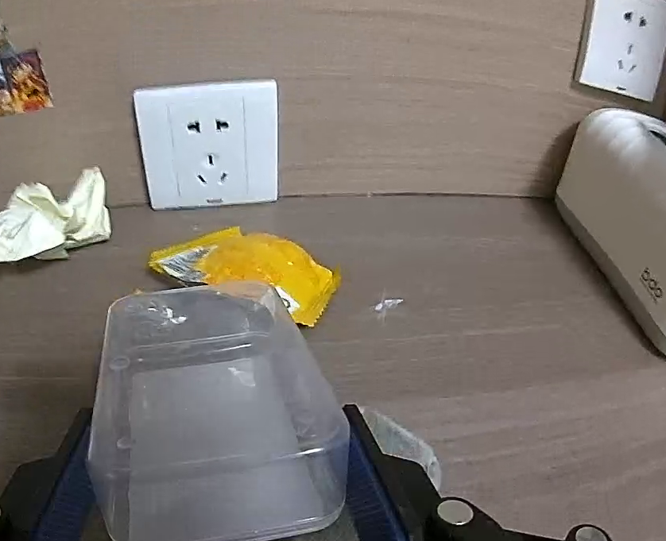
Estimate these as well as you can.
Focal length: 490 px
For this image, determine the depth of point (x=562, y=170).
Answer: Around 14.0 inches.
Would point (x=333, y=127) be more than 7.4 inches from the camera in this shot?
Answer: Yep.
What is the depth value of point (x=404, y=385)?
Answer: Around 8.8 inches.
Work out whether point (x=524, y=297) or point (x=232, y=3) is the more distant one.
Answer: Point (x=524, y=297).
